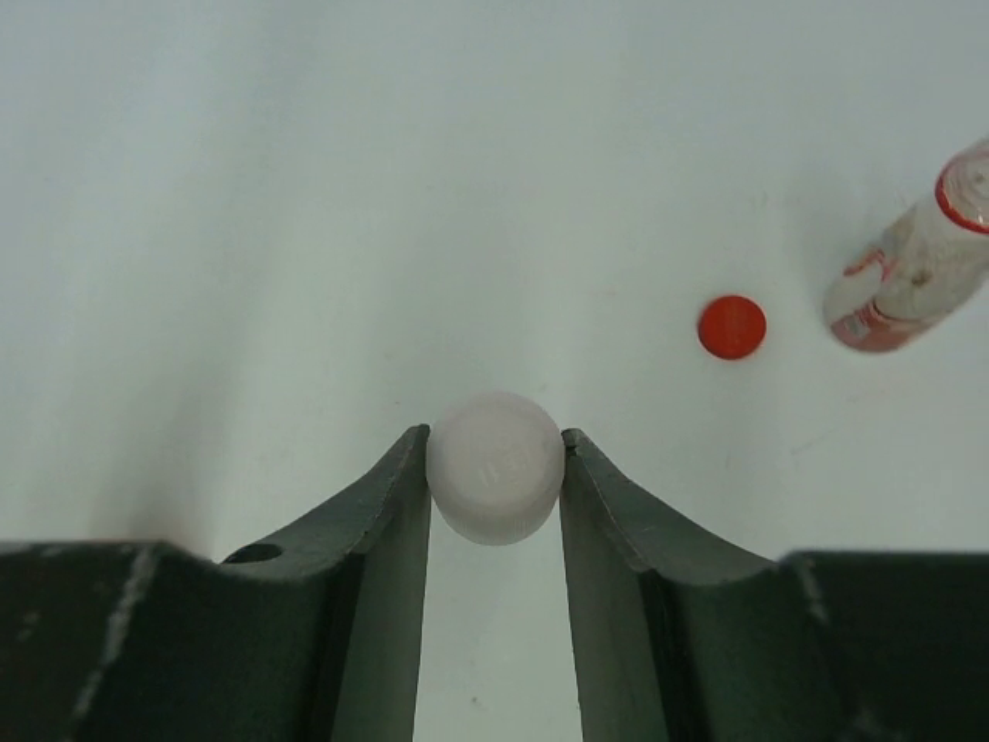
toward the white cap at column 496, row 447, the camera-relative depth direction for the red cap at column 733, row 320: closer
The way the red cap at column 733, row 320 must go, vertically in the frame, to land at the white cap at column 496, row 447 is down.
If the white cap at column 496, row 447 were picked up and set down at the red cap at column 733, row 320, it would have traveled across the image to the right.
